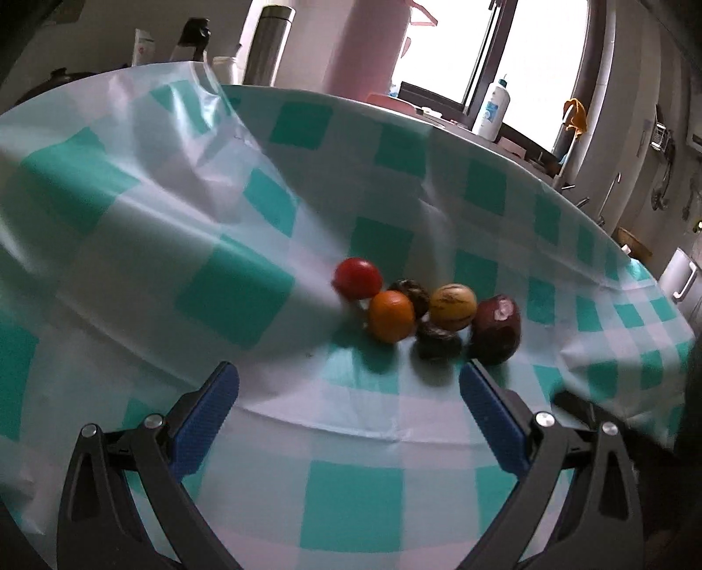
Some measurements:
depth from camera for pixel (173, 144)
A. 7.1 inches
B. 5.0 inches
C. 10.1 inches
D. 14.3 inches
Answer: B
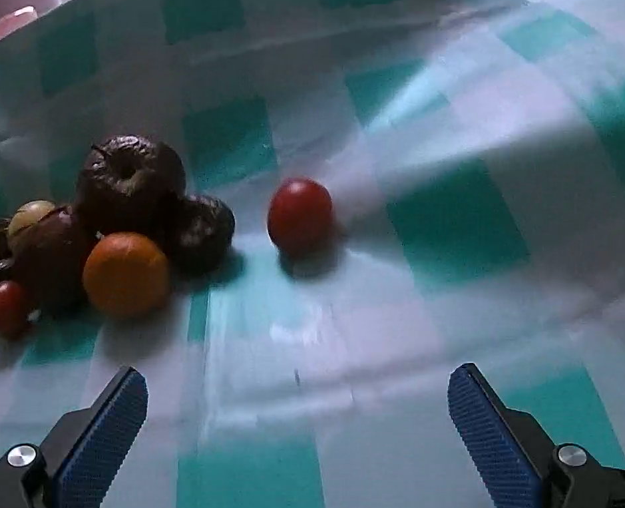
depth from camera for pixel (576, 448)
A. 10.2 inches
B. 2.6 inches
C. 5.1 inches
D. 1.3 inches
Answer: B
